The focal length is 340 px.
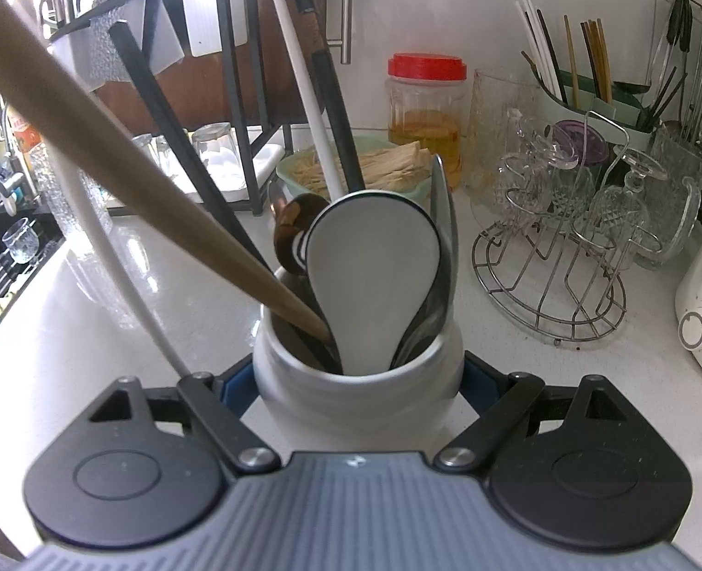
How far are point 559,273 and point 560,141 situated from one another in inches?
5.26

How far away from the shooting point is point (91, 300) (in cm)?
29.9

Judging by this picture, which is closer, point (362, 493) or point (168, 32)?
point (362, 493)

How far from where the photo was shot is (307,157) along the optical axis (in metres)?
0.363

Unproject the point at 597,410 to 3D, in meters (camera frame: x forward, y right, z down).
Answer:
(0.071, 0.067, 0.035)

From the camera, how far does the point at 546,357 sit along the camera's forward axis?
237mm

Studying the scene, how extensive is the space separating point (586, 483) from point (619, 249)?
362 millimetres

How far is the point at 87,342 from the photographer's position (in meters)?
0.259

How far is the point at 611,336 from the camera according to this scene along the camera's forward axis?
0.799 ft

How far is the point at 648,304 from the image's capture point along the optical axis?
264 mm

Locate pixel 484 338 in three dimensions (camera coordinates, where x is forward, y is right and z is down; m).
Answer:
(0.256, 0.106, 0.043)

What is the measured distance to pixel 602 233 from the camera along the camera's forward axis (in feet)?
0.896

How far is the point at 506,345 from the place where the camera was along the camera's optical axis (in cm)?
25.0

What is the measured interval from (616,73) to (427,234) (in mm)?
505

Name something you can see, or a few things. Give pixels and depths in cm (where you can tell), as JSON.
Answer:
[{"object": "white spoon", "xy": [376, 278], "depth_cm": 9.7}, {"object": "white utensil jar", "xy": [357, 379]}, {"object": "wooden handle", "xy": [123, 162]}, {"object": "pale countertop", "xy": [69, 360]}]

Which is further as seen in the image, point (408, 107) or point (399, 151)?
point (408, 107)

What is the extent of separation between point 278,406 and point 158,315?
0.245 m

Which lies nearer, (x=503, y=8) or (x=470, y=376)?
(x=470, y=376)
